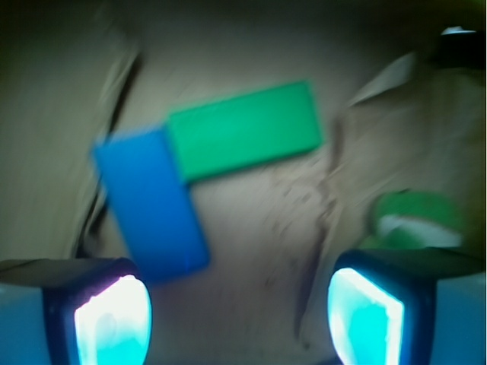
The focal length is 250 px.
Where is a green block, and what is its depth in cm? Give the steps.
Location: (243, 131)
Edge pixels: (172, 150), (317, 112)
Size in the image = √((317 - 172)² + (150 - 112)²) = 150 px
Actual size ≈ 6.0 cm
Depth = focal length × actual size / size in the image = 250 × 6.0 / 150 = 10.0 cm
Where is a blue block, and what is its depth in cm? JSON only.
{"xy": [151, 204], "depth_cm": 9.5}
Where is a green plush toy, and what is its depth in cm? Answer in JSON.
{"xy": [415, 220], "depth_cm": 8.7}
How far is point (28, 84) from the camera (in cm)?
10.5
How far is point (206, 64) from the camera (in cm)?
11.4
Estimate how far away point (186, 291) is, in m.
0.109
